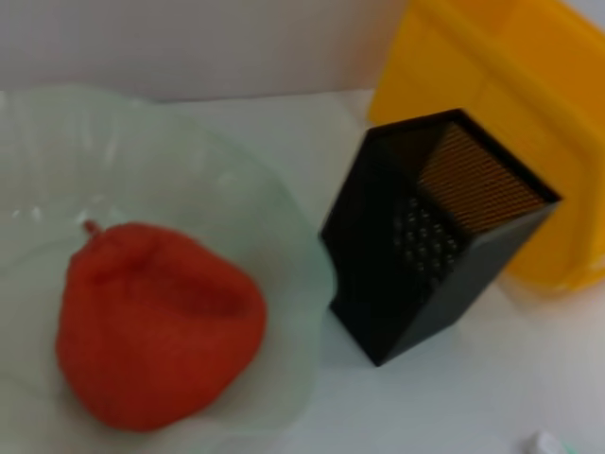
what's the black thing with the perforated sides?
It looks like a mesh pen holder.
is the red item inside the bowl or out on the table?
It's inside the bowl.
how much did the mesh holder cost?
Can't tell from the photo.
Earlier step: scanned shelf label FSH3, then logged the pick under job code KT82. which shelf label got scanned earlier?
The scanned shelf label was FSH3.
Tell me if the pen holder at (425, 247) is nearer to the camera than 0.2 m.
nope
If I'm looking through this camera, how far away is the spot at (510, 113) in m? Digits only.
0.345
How do pixel (235, 377) and pixel (200, 128) compare, which is closer to the camera?
pixel (235, 377)
